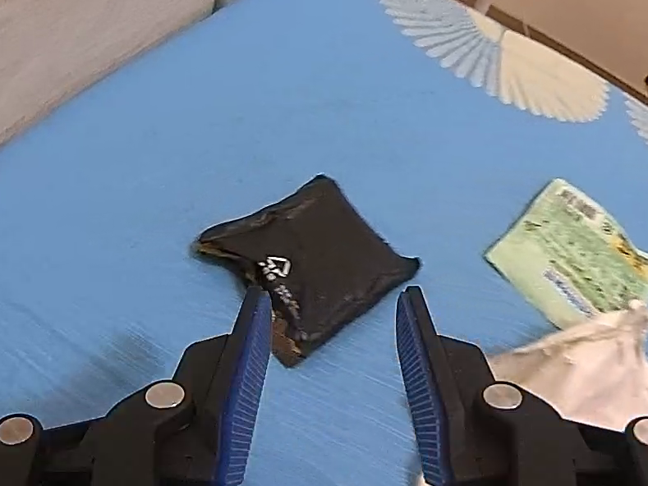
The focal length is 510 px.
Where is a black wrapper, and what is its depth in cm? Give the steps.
Location: (308, 259)
Edge pixels: (266, 206), (356, 320)
Span in pixels = √((356 − 266)² + (320 − 206)²) = 145 px
Real span ≈ 6.2 cm
Depth = focal length × real span ÷ span in pixels = 510 × 6.2 ÷ 145 = 21.8 cm
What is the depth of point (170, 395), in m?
0.075
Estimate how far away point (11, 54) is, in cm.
16.9
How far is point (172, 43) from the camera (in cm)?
27.6
